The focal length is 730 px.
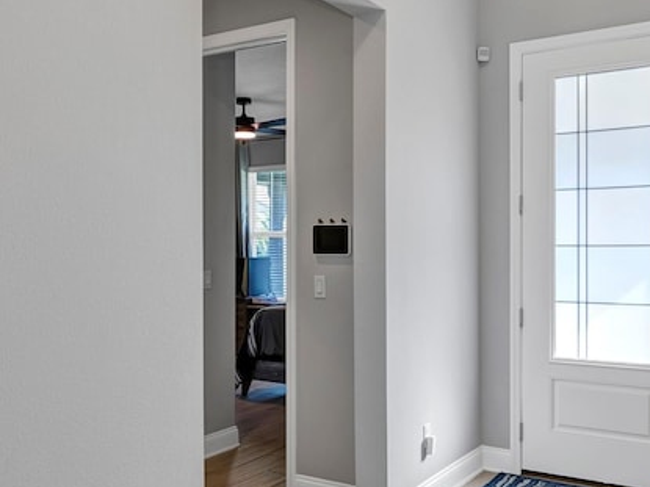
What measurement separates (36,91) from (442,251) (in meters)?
2.38

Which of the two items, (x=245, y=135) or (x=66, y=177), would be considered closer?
(x=66, y=177)

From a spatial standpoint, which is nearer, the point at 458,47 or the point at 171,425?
the point at 171,425

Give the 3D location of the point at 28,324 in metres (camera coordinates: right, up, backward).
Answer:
(-0.69, -0.19, -1.74)

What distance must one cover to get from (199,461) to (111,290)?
2.06ft

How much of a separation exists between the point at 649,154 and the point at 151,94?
2.68 m

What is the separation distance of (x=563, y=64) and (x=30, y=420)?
3.25 meters

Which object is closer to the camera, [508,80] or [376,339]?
[376,339]

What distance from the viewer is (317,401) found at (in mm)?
3669

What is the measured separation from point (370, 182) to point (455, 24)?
1.21 metres

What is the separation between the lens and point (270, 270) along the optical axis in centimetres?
941

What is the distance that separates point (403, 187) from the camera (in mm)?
3373

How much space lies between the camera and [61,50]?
1832 mm

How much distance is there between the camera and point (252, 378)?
6.70 m

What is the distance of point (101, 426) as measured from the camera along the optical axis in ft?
6.28

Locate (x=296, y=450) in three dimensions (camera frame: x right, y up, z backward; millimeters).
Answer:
(-142, -1054, -3715)

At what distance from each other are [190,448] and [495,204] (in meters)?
2.51

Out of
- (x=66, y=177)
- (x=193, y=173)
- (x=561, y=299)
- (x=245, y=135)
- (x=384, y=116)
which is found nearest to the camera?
(x=66, y=177)

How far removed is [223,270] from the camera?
4722 millimetres

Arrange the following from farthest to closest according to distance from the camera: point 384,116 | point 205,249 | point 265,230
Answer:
point 265,230, point 205,249, point 384,116

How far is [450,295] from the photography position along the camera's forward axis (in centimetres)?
382

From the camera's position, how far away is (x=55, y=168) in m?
1.81

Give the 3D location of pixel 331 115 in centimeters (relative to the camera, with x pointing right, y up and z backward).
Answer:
(3, 63, -362)
